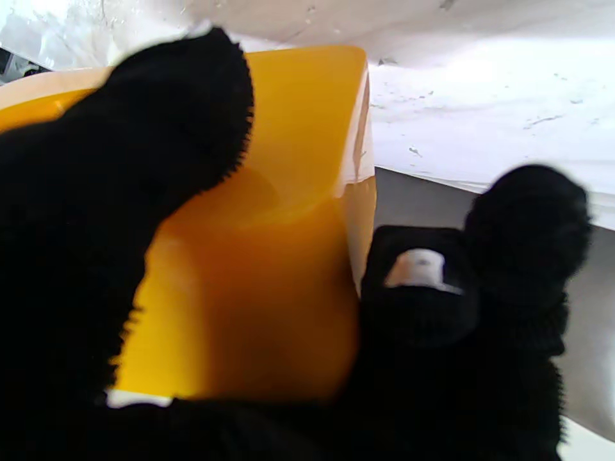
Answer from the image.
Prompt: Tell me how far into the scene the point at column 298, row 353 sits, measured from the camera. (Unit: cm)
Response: 8.7

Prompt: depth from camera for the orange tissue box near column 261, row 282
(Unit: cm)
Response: 7.9

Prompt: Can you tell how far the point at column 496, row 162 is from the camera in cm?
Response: 28.3

